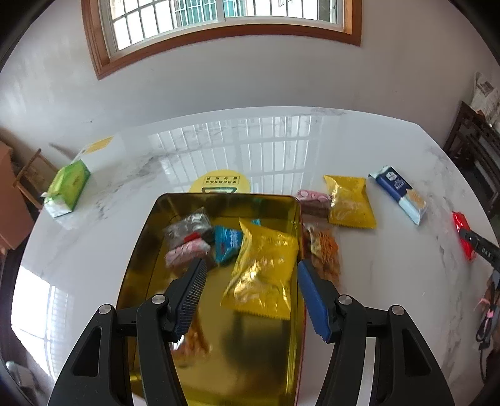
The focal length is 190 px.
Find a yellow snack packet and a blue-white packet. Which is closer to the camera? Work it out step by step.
Yellow snack packet: pixel (266, 269), depth ≈ 18.0 cm
Blue-white packet: pixel (398, 194), depth ≈ 24.4 cm
Compare the depths: 18.0 < 24.4
Closer to the camera: yellow snack packet
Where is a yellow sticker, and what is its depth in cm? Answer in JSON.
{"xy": [220, 183], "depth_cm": 30.1}
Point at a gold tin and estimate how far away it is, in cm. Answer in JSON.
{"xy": [141, 250], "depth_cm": 18.9}
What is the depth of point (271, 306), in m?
0.172
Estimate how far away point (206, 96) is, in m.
0.904
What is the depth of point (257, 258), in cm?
18.3
